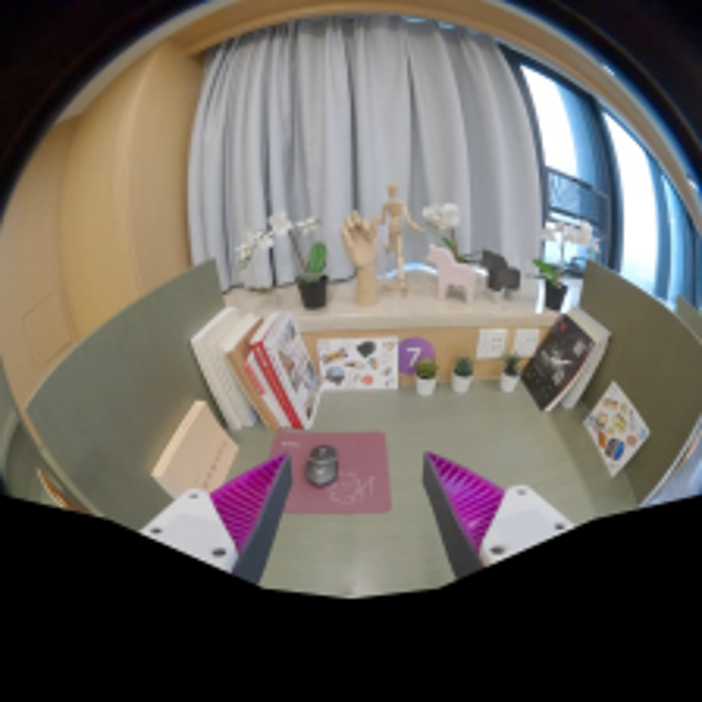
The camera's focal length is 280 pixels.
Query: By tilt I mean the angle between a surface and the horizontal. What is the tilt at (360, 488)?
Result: 0°
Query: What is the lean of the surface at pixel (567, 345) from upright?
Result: 26°
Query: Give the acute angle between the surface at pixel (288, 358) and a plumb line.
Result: 12°
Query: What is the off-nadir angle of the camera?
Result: 60°
